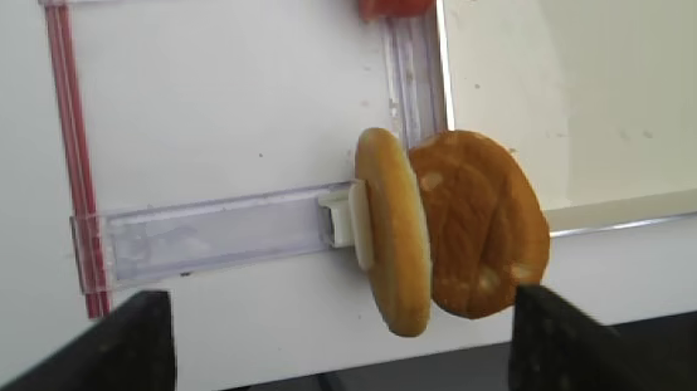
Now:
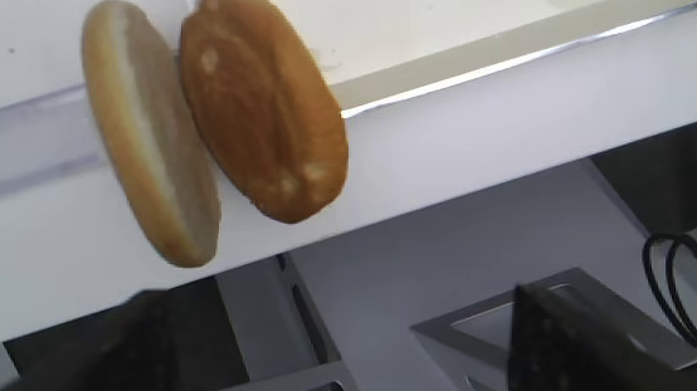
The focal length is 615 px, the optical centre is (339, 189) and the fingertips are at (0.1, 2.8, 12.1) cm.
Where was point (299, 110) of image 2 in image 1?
[520, 223]
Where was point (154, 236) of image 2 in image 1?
[406, 299]
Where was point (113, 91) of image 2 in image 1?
[405, 185]
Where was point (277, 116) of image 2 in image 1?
[495, 226]
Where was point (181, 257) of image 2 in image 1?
[411, 323]
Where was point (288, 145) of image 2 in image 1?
[501, 249]
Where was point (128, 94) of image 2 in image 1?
[414, 190]
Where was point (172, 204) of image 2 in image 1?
[428, 275]
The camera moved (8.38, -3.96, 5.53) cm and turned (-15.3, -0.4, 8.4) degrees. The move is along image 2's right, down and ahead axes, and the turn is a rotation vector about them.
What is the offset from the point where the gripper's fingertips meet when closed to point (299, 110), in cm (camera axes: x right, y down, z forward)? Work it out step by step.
In image 1: (520, 223)
Lens distortion: small
Corrected for the turn = (520, 223) rotated by (15.3, 0.4, -8.4) degrees = (520, 29)
Disparity in x = 520 - 299 = 221 px
Pixels from centre = 520 - 339 = 181 px
Depth = (focal length * move right - pixels from centre * move ahead) / disparity = (615 * 8.38 - 181 * 5.53) / 221 = (5153.7 - 1000.93) / 221 = 4152.77 / 221 = 18.8 cm
Right of the camera = (x - centre x) * depth / focal length = (299 - 339) * 18.8 / 615 = -1.2 cm
Down from the camera = (y - centre y) * depth / focal length = (110 - 189) * 18.8 / 615 = -2.4 cm
Offset = (right, down, depth) - fingertips = (-1.2, -2.4, 18.8) - (0.1, 2.8, 12.1) = (-1.3, -5.2, 6.7) cm
Would the fingertips close on that exact spot? no
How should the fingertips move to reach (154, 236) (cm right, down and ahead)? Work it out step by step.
In image 1: (406, 299)
Lens distortion: small
Corrected for the turn = (406, 299) rotated by (15.3, 0.4, -8.4) degrees = (413, 123)
Disparity in x = 413 - 154 = 259 px
Pixels from centre = 413 - 339 = 74 px
Depth = (focal length * move right - pixels from centre * move ahead) / disparity = (615 * 8.38 - 74 * 5.53) / 259 = (5153.7 - 409.22) / 259 = 4744.48 / 259 = 18.3 cm
Right of the camera = (x - centre x) * depth / focal length = (154 - 339) * 18.3 / 615 = -5.5 cm
Down from the camera = (y - centre y) * depth / focal length = (236 - 189) * 18.3 / 615 = 1.4 cm
Offset = (right, down, depth) - fingertips = (-5.5, 1.4, 18.3) - (0.1, 2.8, 12.1) = (-5.6, -1.4, 6.2) cm
Would the fingertips close on that exact spot? no
